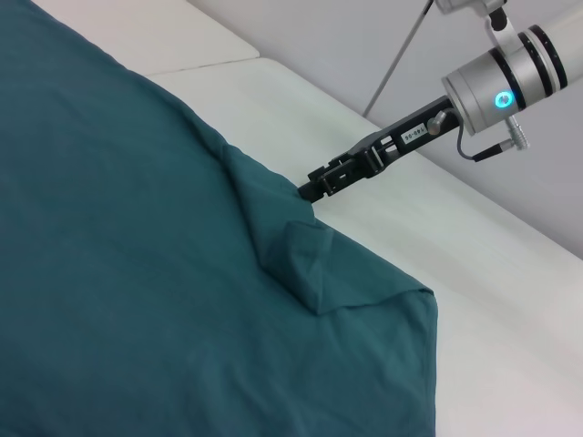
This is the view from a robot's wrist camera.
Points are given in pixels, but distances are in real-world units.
distance between the spot at pixel (x=455, y=361) and the spot at pixel (x=76, y=320) - 287mm
estimated depth of the spot at pixel (x=455, y=361) - 442mm
the spot at pixel (x=489, y=374) distance from lens - 448mm
farther from lens, the spot at pixel (x=398, y=359) or the spot at pixel (x=118, y=378) - the spot at pixel (x=398, y=359)
spatial distance the spot at pixel (x=398, y=359) to the spot at pixel (x=118, y=378) - 203mm
more distant: the spot at pixel (x=508, y=329) or the spot at pixel (x=76, y=320) - the spot at pixel (x=508, y=329)
real distance the spot at pixel (x=437, y=259) to the spot at pixel (x=489, y=374) - 143mm
